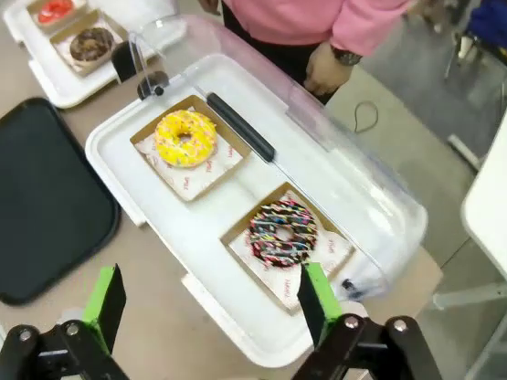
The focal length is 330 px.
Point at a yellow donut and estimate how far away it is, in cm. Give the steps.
Location: (180, 152)
Opposite edges: (155, 138), (216, 138)
Size in pixels = 216 - 155 = 61 px
True size ~ 9.0 cm
Depth = focal length * true size / size in pixels = 330 * 9.0 / 61 = 48.7 cm
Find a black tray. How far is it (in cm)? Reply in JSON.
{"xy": [37, 210], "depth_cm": 47.3}
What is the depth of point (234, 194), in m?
0.49
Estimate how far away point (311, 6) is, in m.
0.52
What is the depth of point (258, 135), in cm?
30.4
